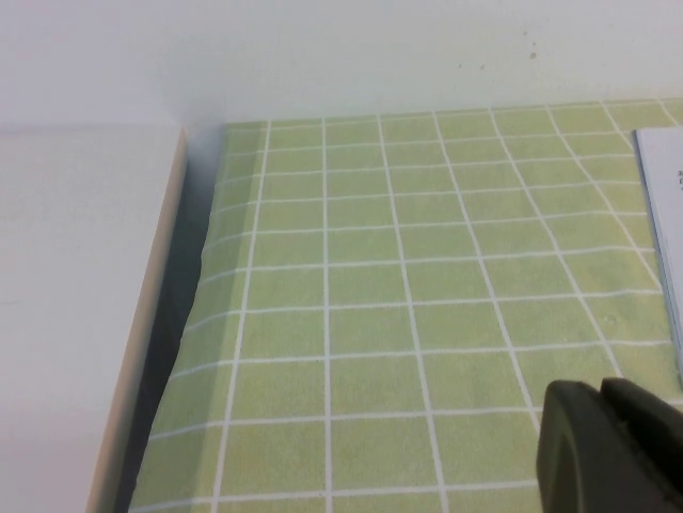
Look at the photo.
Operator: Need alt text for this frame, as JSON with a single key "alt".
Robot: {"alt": "Green surface with white grid lines, a whitish panel on the left and dark gripper fingers at the lower right"}
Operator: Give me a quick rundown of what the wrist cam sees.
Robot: A green surface with a white grid pattern fills most of the view, with a pale wall or backdrop behind it. A big whitish panel is on the left and part of a flat white item shows at the right edge. Dark gripper fingers poke in at the bottom right.
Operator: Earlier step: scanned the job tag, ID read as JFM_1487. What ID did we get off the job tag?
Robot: The job tag ID was JFM_1487.
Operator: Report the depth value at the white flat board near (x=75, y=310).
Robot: 0.400 metres
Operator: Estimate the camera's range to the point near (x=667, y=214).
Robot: 0.451 metres
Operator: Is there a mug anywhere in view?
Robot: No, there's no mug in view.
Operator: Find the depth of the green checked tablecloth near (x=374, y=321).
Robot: 0.378 metres
